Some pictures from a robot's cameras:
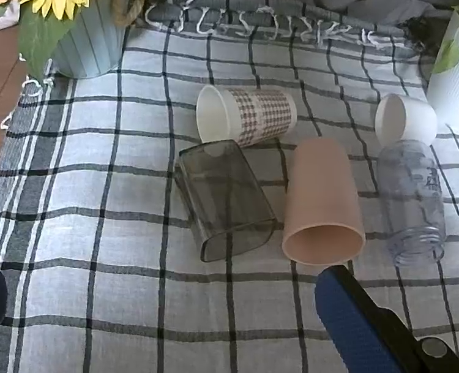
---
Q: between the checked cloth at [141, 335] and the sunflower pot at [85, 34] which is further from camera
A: The sunflower pot
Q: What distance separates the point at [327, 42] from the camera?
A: 55.1 centimetres
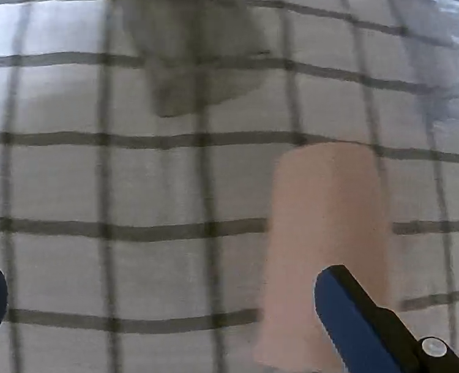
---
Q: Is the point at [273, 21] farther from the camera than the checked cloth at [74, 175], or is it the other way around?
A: The point at [273, 21]
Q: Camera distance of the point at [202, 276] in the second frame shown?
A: 20.8 centimetres
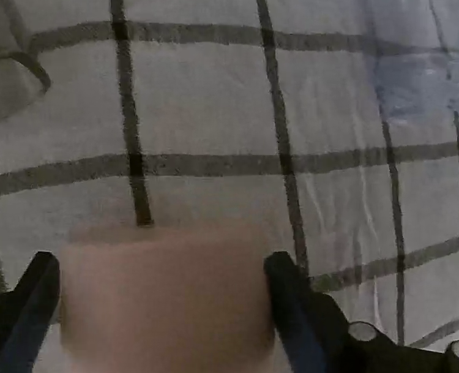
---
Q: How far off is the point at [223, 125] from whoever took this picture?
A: 14.2 centimetres
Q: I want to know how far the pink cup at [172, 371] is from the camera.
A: 8.6 centimetres
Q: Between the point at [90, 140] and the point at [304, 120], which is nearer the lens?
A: The point at [90, 140]
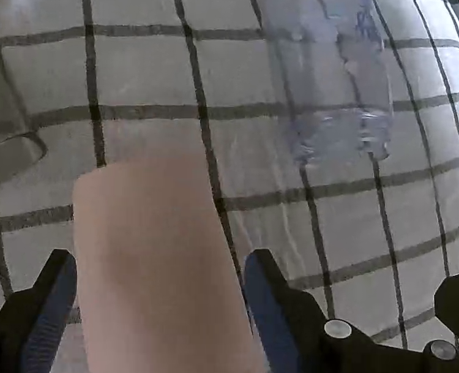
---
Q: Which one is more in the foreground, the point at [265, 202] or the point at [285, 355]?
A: The point at [285, 355]
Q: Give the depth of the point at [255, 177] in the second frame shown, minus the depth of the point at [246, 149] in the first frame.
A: -18.8 centimetres
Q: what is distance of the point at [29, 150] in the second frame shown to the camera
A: 19.9 centimetres
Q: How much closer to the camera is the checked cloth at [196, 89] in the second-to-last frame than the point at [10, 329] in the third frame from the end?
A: 4.0 centimetres
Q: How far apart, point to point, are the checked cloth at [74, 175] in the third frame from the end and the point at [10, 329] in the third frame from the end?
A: 10.0 centimetres
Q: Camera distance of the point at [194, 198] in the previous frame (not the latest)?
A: 14.0 centimetres
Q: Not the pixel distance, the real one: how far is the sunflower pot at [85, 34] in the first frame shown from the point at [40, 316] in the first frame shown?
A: 30.4 centimetres
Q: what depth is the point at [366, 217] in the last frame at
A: 23.7 centimetres
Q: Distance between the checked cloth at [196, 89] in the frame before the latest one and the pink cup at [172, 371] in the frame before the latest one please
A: 9.8 centimetres
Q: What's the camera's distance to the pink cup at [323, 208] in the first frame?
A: 30.9 centimetres
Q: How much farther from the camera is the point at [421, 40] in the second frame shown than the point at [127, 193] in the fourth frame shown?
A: 10.8 centimetres
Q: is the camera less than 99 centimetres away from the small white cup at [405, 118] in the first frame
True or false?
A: True
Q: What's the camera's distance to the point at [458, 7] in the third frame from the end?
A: 21.1 centimetres
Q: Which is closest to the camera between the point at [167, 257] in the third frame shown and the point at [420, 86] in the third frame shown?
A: The point at [167, 257] in the third frame shown
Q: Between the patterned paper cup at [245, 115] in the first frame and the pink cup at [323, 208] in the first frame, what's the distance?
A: 12.0 centimetres
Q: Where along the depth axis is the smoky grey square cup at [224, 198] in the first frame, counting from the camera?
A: 30.9 centimetres
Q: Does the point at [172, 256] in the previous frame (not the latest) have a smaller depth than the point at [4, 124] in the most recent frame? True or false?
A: True
